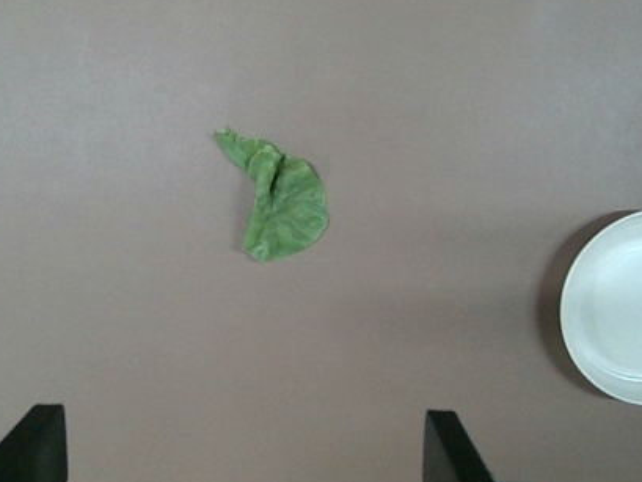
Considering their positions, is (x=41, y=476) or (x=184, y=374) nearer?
(x=41, y=476)

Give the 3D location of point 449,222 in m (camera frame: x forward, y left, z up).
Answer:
(0.628, -0.130, 0.020)

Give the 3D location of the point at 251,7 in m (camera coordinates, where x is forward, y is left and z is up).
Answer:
(0.591, 0.069, 0.233)

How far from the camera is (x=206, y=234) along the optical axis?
2.032 ft

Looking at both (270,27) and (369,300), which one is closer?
(270,27)

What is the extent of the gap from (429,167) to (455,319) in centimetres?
16.0

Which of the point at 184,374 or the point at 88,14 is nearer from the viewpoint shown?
the point at 88,14

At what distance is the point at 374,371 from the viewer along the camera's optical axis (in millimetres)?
645

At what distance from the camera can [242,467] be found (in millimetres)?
654

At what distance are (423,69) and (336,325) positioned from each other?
0.899 ft

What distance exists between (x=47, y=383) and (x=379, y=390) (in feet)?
1.15

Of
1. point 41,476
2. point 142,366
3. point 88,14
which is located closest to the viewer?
point 41,476

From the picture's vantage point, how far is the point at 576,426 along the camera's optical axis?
26.05 inches

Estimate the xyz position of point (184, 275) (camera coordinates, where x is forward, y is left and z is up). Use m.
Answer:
(0.624, 0.141, -0.035)

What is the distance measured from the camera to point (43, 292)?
62.0cm

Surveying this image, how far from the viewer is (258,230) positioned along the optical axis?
611 mm

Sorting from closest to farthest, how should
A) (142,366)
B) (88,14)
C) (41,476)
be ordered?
1. (41,476)
2. (88,14)
3. (142,366)

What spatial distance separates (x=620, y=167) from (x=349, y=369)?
1.130 ft

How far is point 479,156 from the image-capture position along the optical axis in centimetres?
62.0

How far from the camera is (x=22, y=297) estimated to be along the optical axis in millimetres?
619

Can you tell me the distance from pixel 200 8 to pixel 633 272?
1.674 ft

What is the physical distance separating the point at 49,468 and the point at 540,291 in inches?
22.75

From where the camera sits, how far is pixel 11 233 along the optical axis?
2.000 ft
